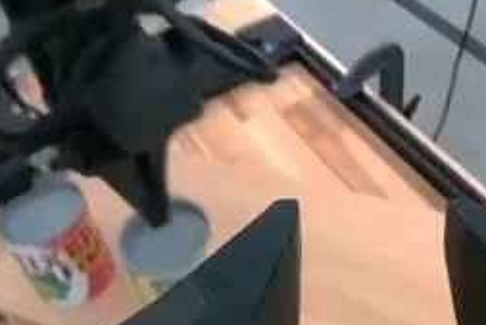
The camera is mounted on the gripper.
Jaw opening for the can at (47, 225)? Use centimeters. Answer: ~6.0 cm
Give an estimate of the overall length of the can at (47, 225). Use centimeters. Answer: ~9.4 cm
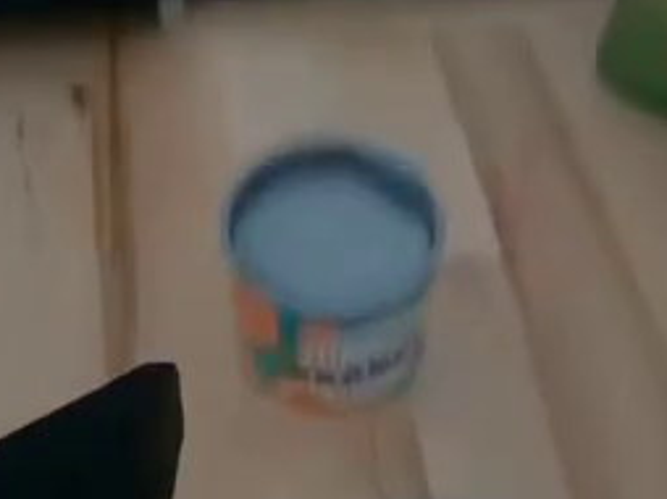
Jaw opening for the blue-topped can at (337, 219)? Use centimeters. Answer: ~5.5 cm
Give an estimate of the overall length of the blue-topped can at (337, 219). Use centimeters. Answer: ~8.3 cm
